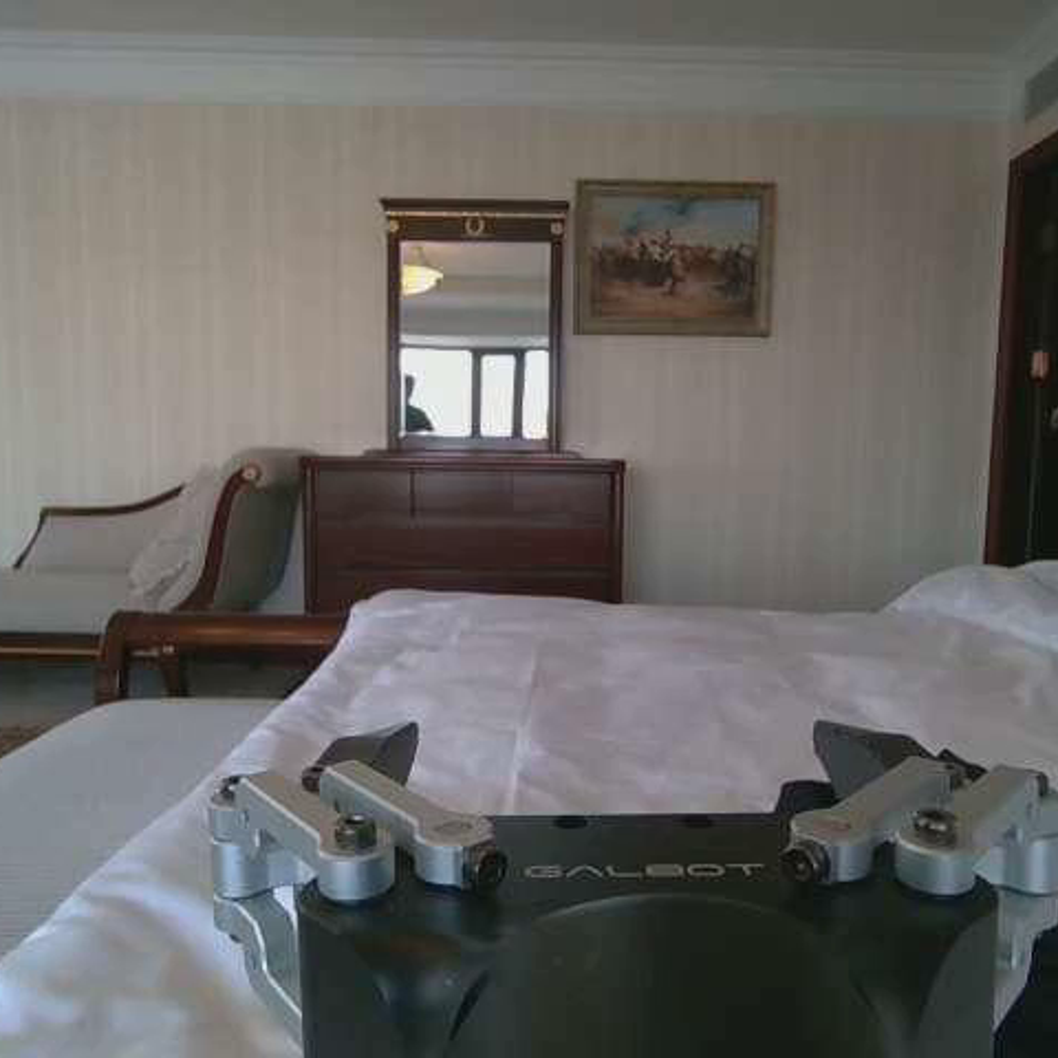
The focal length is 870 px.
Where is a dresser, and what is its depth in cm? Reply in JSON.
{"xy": [514, 523], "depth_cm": 308.7}
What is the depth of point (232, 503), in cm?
282.8
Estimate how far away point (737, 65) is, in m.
3.409
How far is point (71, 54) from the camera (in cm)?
335.3
